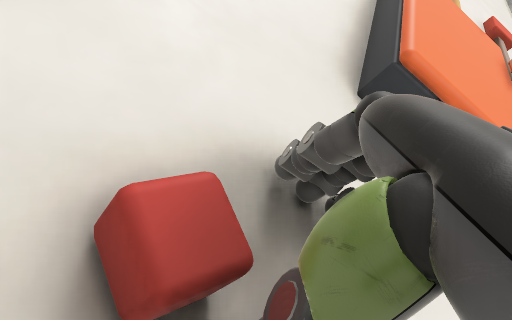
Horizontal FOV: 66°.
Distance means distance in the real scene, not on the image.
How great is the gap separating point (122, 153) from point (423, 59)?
0.222m

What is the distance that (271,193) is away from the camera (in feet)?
0.675

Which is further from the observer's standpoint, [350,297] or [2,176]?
[2,176]

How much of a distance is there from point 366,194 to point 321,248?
1.7 centimetres

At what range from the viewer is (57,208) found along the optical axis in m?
0.141

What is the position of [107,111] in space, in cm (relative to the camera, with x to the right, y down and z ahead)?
(-6.5, -2.1, 17.4)

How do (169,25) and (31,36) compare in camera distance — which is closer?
(31,36)

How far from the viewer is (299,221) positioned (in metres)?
0.207

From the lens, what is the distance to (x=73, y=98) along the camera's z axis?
168 mm

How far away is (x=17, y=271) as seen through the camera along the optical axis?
12.5 centimetres

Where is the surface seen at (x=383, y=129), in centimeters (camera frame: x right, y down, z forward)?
(3.6, -0.9, 11.1)

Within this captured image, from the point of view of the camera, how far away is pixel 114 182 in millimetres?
159

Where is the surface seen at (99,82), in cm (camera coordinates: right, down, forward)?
(-7.1, -3.5, 18.0)

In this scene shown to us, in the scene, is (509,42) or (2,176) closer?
(2,176)

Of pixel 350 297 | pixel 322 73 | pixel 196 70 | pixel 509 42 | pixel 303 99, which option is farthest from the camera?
pixel 509 42

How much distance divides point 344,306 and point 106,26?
177 mm

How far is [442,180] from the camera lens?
0.263 ft

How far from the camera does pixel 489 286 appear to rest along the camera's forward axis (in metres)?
0.063

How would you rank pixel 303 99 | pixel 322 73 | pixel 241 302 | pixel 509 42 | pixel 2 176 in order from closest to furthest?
1. pixel 2 176
2. pixel 241 302
3. pixel 303 99
4. pixel 322 73
5. pixel 509 42

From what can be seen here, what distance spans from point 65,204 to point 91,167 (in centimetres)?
1.9

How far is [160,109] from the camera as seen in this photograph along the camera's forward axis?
192 millimetres

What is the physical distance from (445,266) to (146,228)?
0.081 metres
